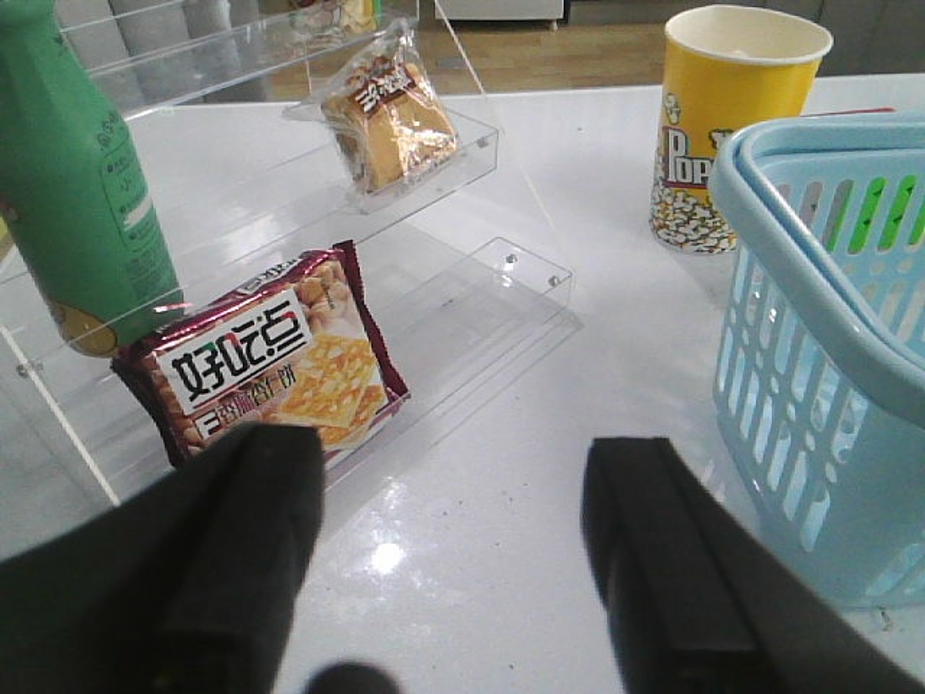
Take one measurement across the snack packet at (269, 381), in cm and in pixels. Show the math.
Physical span ~ 13.9 cm
Edges: (163, 439), (375, 324)
Span in pixels = sqrt((375 - 163)**2 + (439 - 324)**2) = 241 px
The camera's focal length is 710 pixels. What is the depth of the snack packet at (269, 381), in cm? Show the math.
Depth = focal length * physical span / span in pixels = 710 * 13.9 / 241 = 41.0 cm
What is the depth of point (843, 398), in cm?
30.9
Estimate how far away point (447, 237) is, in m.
0.640
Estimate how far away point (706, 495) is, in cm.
9.5
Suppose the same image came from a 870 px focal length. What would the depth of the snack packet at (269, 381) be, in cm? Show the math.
Depth = focal length * physical span / span in pixels = 870 * 13.9 / 241 = 50.2 cm
